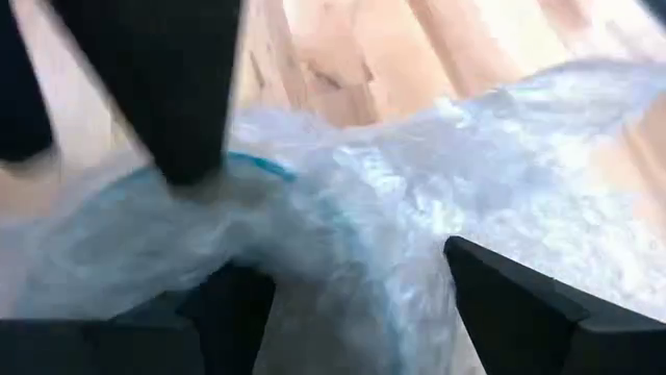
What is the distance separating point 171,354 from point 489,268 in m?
0.069

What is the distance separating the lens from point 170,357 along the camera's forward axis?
0.047 m

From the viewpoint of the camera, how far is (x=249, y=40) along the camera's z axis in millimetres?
202

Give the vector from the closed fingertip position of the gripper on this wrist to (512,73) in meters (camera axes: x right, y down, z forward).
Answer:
(0.087, -0.084, 0.075)

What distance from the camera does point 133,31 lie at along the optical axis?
0.045 m

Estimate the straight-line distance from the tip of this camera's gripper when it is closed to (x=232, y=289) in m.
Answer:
0.050

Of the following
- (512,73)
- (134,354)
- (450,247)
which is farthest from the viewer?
(512,73)

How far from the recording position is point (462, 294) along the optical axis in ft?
0.309

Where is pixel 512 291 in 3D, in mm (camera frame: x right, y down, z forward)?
(38, 21, 72)

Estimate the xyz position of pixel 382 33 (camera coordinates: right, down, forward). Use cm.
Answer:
(2.8, -9.4, 20.0)

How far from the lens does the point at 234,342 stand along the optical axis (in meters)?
0.070

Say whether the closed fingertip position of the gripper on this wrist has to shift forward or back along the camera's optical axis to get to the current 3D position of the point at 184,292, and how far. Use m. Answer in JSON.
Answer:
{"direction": "back", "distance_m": 0.044}

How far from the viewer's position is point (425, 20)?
0.201m

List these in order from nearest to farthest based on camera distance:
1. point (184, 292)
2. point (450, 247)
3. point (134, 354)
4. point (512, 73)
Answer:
point (134, 354), point (184, 292), point (450, 247), point (512, 73)

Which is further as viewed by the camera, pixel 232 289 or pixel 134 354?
pixel 232 289

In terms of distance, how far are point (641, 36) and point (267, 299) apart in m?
0.242

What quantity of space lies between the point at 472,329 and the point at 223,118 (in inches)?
3.20

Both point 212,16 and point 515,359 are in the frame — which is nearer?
point 212,16

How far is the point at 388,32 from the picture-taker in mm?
200

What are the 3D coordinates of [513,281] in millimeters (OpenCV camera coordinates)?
(38, 19, 72)

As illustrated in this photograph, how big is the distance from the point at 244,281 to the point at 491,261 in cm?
5.9

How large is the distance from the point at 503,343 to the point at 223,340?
0.203 ft

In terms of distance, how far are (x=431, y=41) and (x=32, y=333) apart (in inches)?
8.29

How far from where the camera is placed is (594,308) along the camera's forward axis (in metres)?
0.060

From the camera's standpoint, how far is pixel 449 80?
186 mm

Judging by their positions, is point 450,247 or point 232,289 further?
point 450,247

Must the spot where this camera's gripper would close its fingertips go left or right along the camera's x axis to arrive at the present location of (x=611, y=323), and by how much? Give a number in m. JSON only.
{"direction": "right", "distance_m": 0.035}
